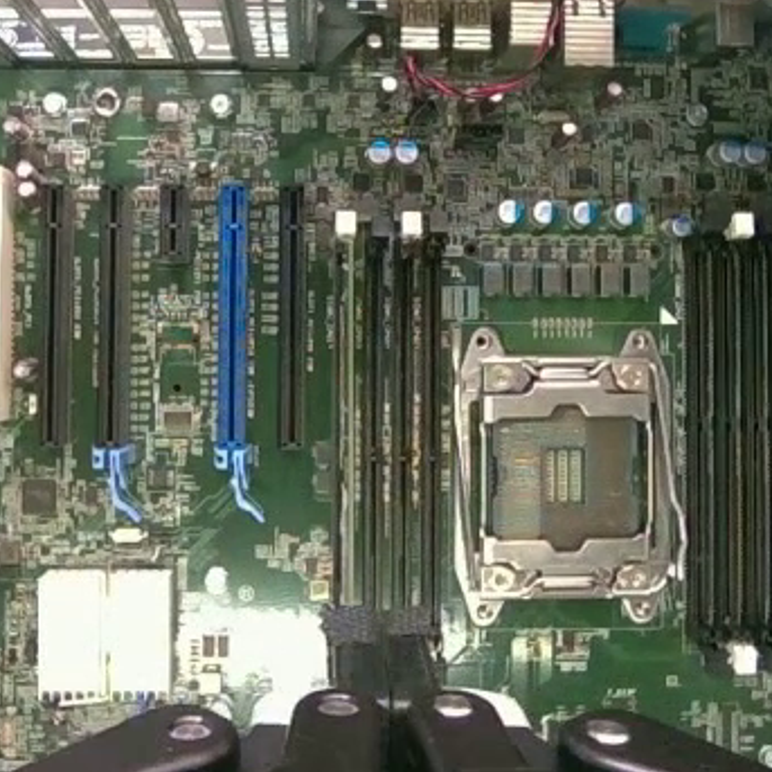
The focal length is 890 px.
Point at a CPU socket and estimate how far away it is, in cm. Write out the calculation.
Position in the image: (568, 507)
Endpoints: (570, 356), (570, 597)
Size in pixels = 597 - 356 = 241 px
Real size: about 8.3 cm
Depth = focal length * real size / size in pixels = 890 * 8.3 / 241 = 30.7 cm
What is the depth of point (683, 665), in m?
0.31
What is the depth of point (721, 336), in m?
0.31
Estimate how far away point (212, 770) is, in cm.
8.6
